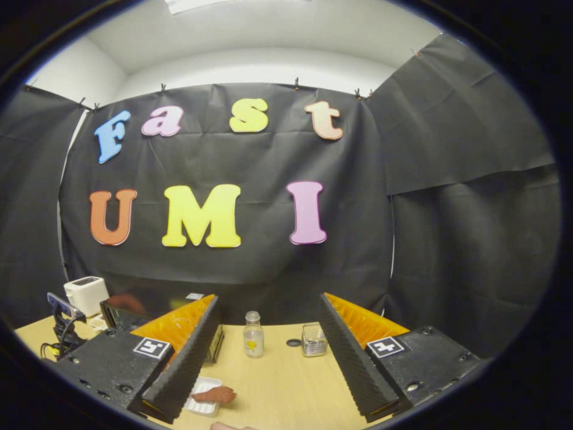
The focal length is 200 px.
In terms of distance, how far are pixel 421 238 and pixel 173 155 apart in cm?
117.1

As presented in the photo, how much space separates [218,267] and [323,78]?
1394 mm

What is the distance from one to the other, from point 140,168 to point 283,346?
1.08 m

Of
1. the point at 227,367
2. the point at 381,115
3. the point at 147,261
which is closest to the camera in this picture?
the point at 227,367

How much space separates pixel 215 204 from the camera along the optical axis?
0.81m

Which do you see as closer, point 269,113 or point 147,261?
point 147,261

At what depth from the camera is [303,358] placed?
0.48m

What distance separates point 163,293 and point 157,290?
41 mm

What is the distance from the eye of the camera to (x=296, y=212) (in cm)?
83.9

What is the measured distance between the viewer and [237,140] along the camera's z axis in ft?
2.79

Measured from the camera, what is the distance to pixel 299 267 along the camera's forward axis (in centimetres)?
81.6

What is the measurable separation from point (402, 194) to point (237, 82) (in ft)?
3.67

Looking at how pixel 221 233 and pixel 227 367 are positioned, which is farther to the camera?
pixel 221 233

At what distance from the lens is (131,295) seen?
0.47m

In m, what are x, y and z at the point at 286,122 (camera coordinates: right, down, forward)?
(0.010, -0.531, 0.899)

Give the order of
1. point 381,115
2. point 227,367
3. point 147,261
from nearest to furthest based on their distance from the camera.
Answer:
point 227,367
point 147,261
point 381,115

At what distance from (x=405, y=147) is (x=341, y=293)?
80.8 cm

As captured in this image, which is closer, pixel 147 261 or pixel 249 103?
pixel 147 261

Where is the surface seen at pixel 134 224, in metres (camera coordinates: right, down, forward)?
(-0.700, 0.045, 0.722)

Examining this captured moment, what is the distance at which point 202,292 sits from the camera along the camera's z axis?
744 millimetres

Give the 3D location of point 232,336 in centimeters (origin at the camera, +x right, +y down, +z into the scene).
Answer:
(-19.3, 52.5, 60.1)

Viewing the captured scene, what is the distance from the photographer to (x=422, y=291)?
60.4 centimetres

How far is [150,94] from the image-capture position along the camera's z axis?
0.76 m
